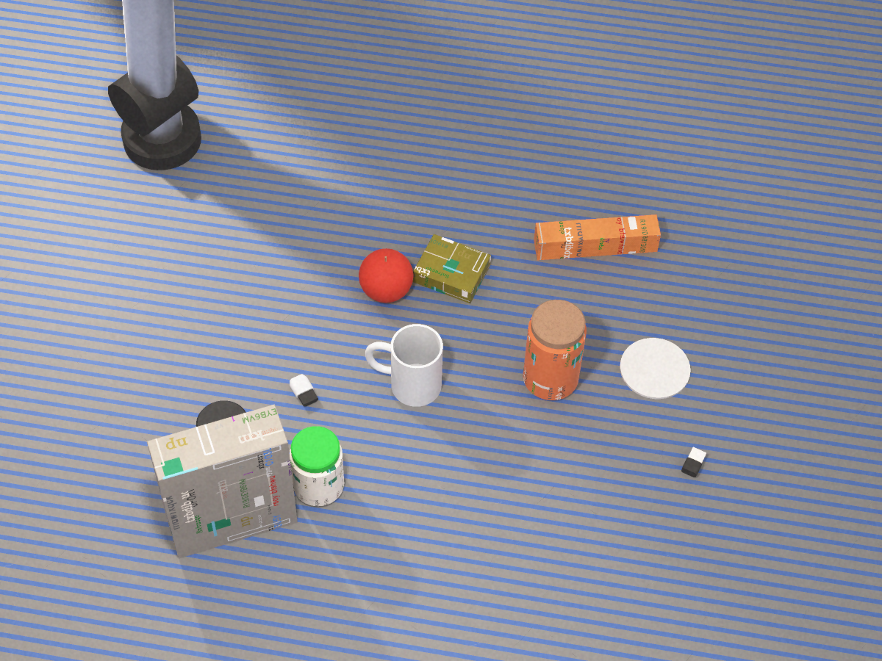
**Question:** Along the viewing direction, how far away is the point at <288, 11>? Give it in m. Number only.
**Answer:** 2.69

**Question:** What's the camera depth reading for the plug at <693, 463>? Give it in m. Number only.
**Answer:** 2.25

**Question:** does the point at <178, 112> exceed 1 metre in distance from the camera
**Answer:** Yes.

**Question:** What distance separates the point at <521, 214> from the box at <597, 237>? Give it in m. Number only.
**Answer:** 0.13

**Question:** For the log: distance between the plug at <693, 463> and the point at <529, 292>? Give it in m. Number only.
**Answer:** 0.35

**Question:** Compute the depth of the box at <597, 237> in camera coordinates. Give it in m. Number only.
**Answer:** 2.41

